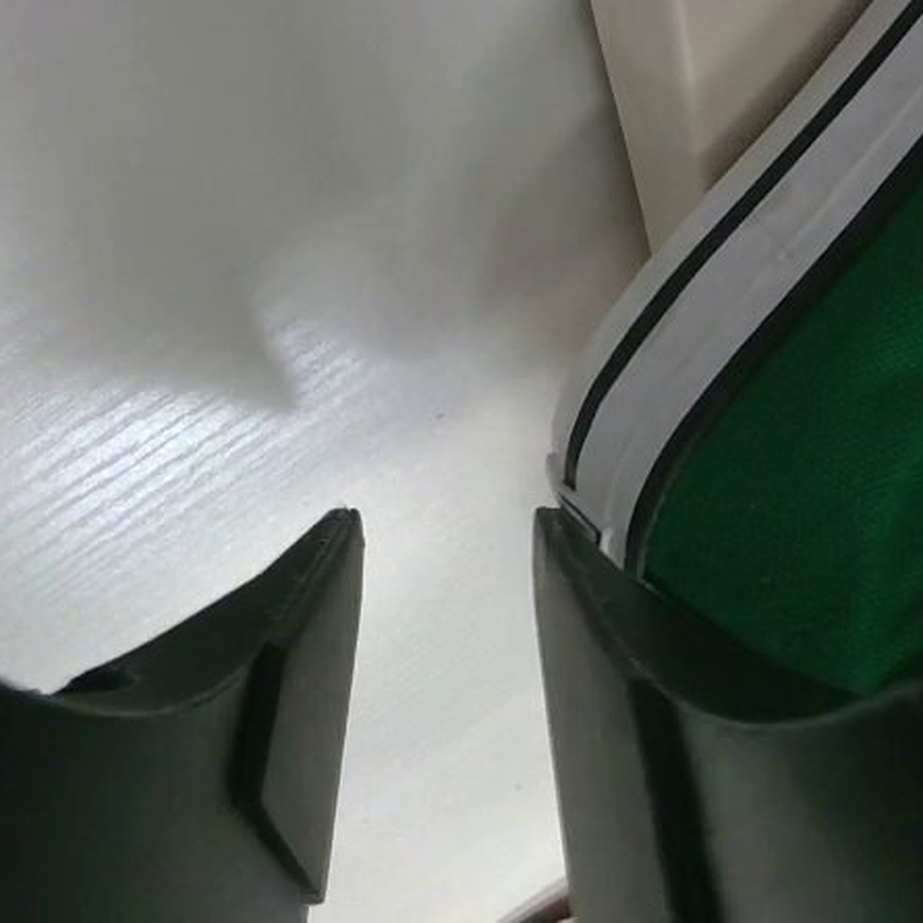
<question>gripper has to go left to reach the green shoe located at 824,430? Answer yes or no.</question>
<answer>no</answer>
